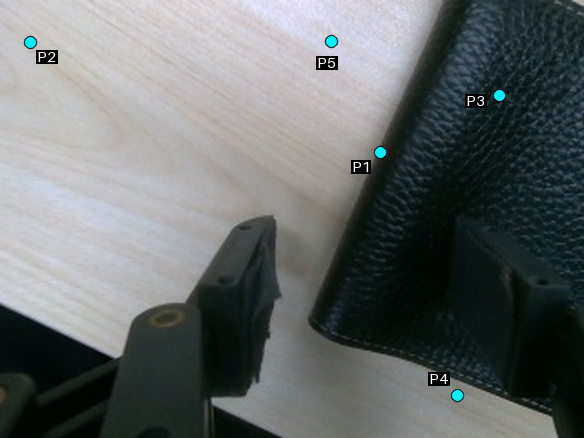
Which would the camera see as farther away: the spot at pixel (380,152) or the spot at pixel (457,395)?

the spot at pixel (457,395)

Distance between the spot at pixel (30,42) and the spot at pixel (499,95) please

around 12.8cm

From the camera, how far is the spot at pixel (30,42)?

around 11.5cm

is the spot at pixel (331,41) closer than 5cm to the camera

no

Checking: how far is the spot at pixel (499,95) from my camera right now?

around 9.9cm

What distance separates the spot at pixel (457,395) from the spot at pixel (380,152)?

around 9.0cm

